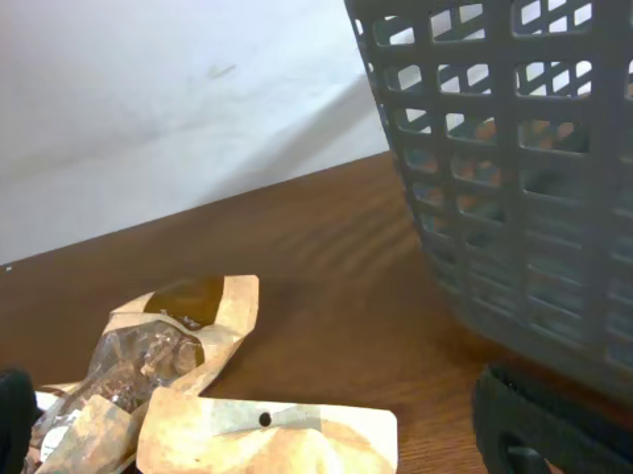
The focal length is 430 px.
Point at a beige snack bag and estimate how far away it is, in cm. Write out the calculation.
Position in the image: (207, 435)
Endpoints: (141, 431), (396, 431)
Span in pixels = 396 − 141 = 255 px
Real span ≈ 14.6 cm
Depth = focal length × real span ÷ span in pixels = 430 × 14.6 ÷ 255 = 24.6 cm
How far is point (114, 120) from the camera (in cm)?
57.8
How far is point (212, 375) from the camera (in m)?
0.328
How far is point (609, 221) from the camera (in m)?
0.158
